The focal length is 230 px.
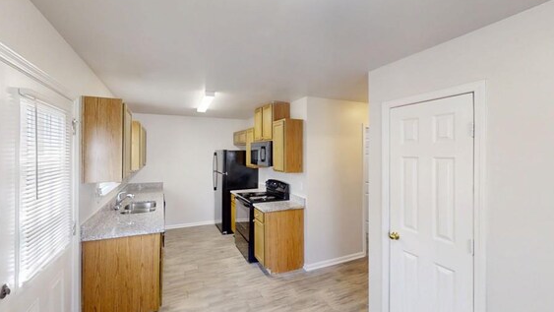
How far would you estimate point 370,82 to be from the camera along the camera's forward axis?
2.39m

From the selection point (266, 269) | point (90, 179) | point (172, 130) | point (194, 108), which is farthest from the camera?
point (172, 130)

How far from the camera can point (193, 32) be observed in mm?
1523

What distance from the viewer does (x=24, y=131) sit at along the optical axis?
3.63ft

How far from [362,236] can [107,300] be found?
11.1 ft

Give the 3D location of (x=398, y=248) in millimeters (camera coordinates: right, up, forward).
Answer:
(1046, -805, 2149)

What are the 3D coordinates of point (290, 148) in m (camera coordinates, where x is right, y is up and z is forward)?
(0.18, 0.12, 3.36)

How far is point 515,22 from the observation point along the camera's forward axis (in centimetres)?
146

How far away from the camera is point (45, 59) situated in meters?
1.34

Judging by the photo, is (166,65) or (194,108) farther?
(194,108)

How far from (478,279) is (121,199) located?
3802 mm

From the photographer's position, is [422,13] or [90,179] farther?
[90,179]

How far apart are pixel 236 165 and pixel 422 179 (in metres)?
3.49

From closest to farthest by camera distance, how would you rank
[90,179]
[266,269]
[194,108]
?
1. [90,179]
2. [266,269]
3. [194,108]

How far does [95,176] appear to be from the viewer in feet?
6.26

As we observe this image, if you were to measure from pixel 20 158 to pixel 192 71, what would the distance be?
1506 millimetres

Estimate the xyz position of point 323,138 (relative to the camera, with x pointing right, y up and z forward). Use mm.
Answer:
(665, 266, 3508)

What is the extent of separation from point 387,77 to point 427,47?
39 cm

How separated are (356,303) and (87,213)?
2.97 metres

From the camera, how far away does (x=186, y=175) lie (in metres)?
5.13

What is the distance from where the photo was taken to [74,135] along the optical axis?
1.74 m

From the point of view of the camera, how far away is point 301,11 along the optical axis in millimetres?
1326

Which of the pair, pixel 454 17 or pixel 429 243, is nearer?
pixel 454 17
